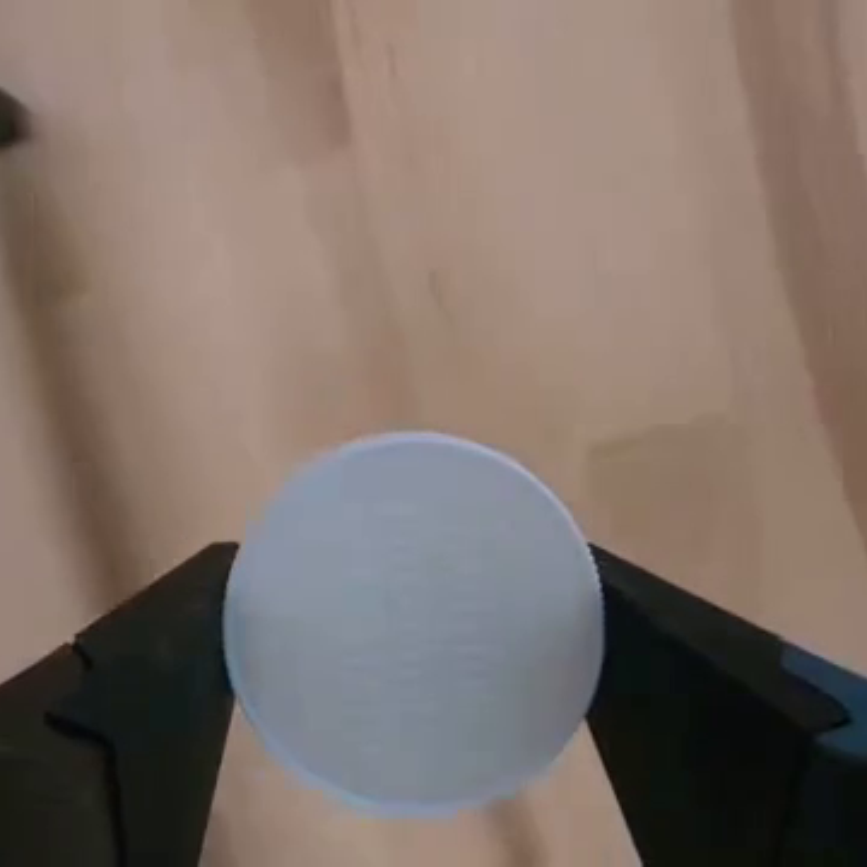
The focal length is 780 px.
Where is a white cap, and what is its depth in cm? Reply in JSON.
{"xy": [415, 605], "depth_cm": 9.3}
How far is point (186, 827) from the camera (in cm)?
8.0
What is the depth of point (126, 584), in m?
0.259
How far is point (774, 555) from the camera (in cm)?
23.9
